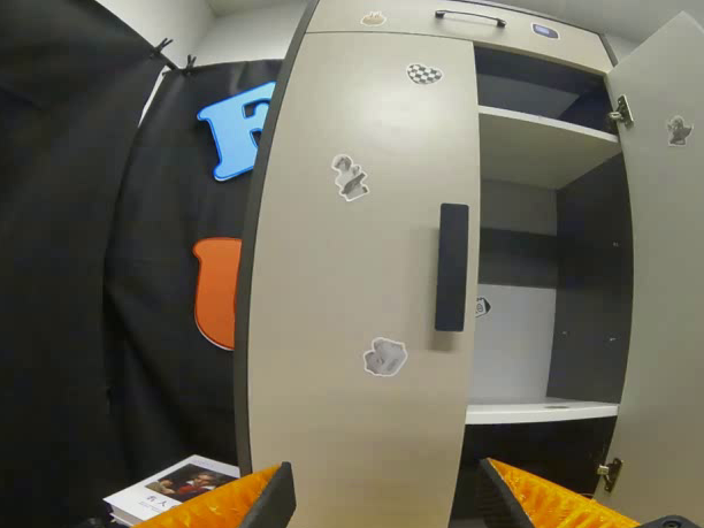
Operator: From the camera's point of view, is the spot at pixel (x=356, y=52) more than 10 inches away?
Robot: Yes.
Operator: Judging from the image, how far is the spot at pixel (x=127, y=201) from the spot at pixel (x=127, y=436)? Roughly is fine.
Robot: 27 inches.
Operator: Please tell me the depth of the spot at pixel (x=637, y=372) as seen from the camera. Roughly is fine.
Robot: 14 inches.
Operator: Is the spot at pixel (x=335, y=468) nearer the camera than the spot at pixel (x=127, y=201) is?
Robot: Yes.
